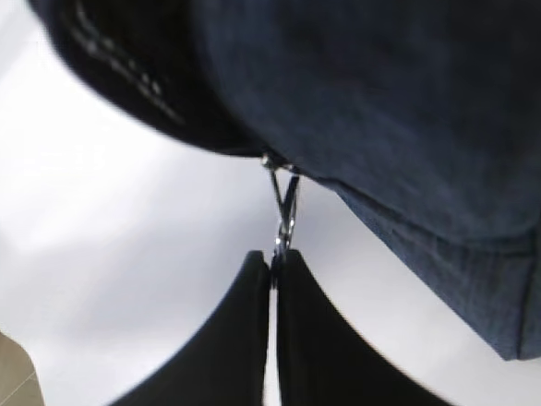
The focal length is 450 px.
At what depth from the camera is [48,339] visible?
0.277 m

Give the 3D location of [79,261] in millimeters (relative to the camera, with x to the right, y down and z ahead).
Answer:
(-117, 36, 283)

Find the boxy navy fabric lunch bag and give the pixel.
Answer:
[394,103]

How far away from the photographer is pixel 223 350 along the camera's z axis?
0.250 feet

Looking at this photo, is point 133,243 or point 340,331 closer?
point 340,331

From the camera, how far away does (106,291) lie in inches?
10.54

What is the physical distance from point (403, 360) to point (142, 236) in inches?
6.34

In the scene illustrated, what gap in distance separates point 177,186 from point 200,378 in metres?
0.197

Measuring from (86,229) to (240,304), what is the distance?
22.4 cm

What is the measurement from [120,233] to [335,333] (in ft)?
0.716

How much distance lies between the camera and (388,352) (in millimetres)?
177

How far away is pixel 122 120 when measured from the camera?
300 millimetres

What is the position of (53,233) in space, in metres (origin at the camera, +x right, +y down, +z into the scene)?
(-0.140, 0.020, 0.298)

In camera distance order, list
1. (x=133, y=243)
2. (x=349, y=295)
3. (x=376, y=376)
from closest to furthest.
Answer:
(x=376, y=376) → (x=349, y=295) → (x=133, y=243)

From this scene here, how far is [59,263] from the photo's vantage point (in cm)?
29.0

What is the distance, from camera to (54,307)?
283mm

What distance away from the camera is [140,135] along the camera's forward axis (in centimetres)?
28.6

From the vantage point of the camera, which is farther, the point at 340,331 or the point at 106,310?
the point at 106,310
